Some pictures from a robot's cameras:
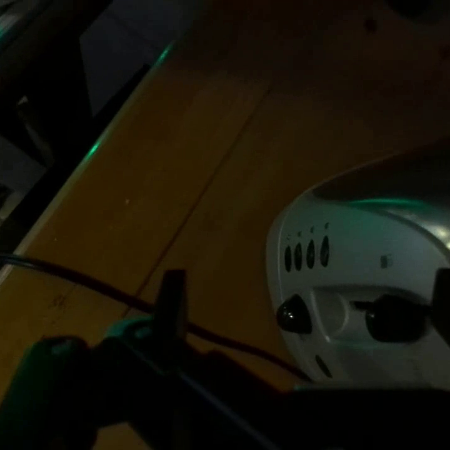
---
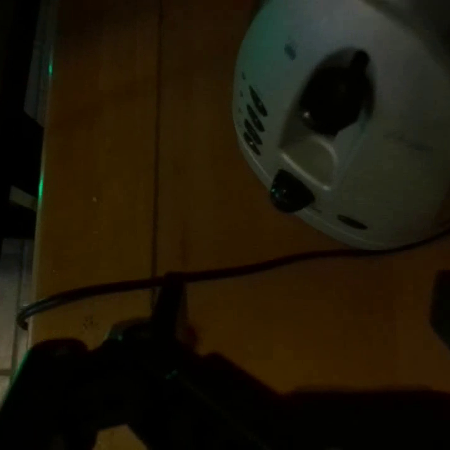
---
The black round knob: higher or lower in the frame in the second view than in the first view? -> higher
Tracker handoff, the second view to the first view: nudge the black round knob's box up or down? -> down
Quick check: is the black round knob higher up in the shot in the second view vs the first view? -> yes
